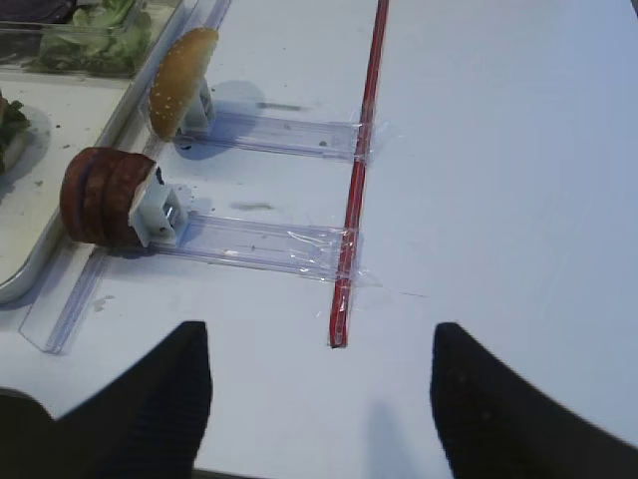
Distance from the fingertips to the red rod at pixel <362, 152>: 293 mm.
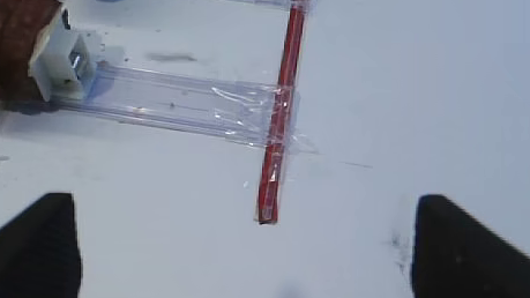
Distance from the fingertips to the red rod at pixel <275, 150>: 205 mm.
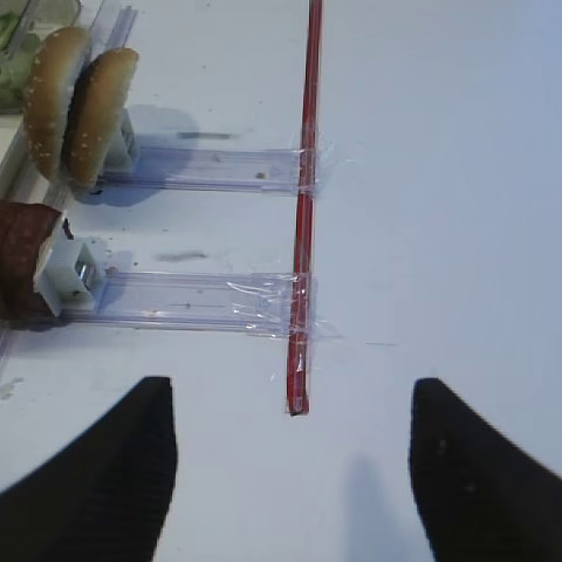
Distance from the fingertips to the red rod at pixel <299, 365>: 196 mm.
